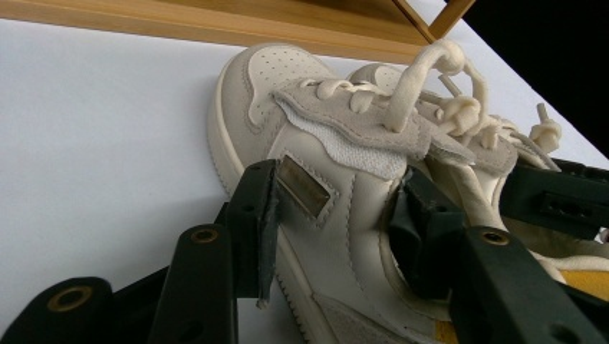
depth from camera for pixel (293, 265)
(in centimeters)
Around 9.5 centimeters

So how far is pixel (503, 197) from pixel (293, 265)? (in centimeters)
Around 8.5 centimeters

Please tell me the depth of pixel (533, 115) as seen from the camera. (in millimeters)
Around 358 millimeters

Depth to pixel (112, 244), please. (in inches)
Around 4.2 inches

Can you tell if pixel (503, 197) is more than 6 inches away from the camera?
No

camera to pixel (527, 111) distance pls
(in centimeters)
Around 35.7 centimeters

